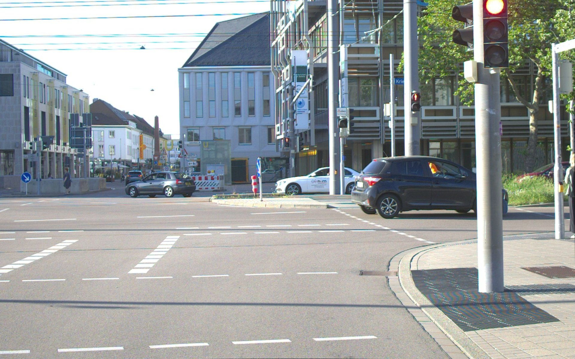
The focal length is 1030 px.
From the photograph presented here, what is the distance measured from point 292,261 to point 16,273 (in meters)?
3.95

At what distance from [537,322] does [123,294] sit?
15.0 ft

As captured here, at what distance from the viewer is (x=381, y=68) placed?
6667 cm

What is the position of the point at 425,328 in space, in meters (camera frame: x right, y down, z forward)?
(1.26, 1.37, 9.24)

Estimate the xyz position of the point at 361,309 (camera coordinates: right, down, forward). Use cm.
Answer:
(77, 135, 1044)

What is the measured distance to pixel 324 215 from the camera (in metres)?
25.8

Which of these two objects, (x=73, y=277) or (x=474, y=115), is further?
(x=474, y=115)

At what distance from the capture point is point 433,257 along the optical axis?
51.4 ft

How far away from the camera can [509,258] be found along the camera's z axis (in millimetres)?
15139

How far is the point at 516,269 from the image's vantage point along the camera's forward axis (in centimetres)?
1368

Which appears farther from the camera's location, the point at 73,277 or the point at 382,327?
the point at 73,277

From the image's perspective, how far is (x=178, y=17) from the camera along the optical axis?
3715 centimetres

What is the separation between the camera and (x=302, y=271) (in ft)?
45.3

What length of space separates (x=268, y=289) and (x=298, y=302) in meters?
1.08

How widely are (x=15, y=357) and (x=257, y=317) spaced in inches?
102

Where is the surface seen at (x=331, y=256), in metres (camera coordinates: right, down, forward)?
(0.71, 1.23, 15.75)

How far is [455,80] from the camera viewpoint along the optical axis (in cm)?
6761

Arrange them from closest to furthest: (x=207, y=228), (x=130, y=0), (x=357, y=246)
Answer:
(x=357, y=246) → (x=207, y=228) → (x=130, y=0)

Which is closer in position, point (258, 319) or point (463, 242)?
point (258, 319)

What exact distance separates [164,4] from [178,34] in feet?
3.54

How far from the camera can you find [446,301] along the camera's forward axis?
434 inches

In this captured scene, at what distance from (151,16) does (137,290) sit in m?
26.0

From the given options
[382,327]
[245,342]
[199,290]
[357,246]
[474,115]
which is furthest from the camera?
[474,115]
